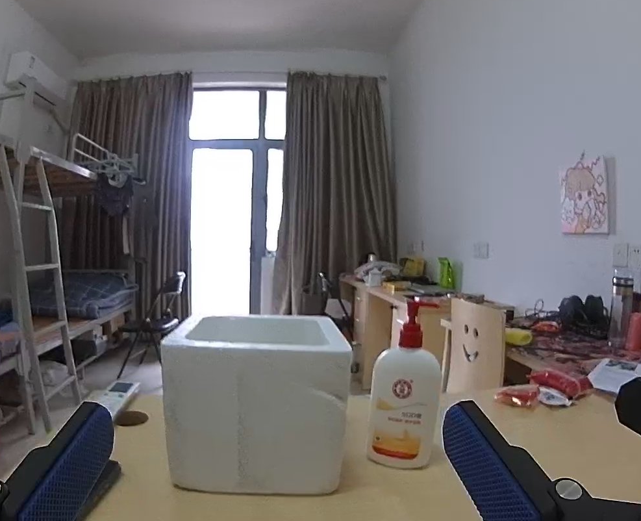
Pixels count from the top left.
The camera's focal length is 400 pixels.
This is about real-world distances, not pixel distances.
* **point 268,321 ↔ point 461,409 distance:** 0.42 m
* **point 461,409 observed depth:** 0.10 m
* **distant one of point 485,286, point 328,101:** point 328,101
* **point 538,266 rearward offset from point 268,321:** 1.19 m
* **point 421,71 farther than point 556,171 by:** 1.53 m
